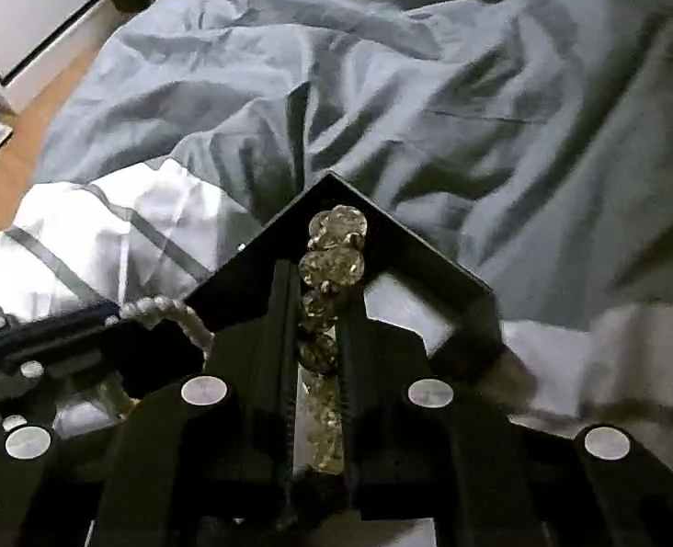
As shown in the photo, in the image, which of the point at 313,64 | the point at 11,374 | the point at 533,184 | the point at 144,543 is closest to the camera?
the point at 144,543

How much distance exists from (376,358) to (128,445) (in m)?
0.04

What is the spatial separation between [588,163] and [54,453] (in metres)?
0.29

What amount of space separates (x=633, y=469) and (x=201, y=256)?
28.9cm

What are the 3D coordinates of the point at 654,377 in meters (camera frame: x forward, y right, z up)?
(0.216, 0.135, -0.051)

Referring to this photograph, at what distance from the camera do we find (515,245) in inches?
11.85

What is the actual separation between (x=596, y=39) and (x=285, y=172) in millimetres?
220

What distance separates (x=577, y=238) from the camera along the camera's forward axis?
0.912 feet

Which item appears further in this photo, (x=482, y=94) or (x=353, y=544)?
(x=482, y=94)

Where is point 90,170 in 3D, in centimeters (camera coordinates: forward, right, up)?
(37.7, -17.7, 6.8)

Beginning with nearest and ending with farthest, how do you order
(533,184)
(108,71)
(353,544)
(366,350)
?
(366,350) < (353,544) < (533,184) < (108,71)

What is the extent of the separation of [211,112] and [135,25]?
0.18m

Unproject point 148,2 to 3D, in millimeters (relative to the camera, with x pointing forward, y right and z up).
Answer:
(1385, -528, 734)

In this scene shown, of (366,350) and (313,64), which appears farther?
(313,64)

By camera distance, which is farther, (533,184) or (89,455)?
(533,184)

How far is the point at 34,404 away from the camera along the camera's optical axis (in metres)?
0.15

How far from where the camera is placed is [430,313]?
31.3 cm

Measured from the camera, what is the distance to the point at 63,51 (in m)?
1.86

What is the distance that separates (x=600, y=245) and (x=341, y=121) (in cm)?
16.9

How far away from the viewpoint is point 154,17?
47.6 centimetres

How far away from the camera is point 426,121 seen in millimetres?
320

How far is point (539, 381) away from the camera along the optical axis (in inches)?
10.35

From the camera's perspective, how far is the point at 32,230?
316mm
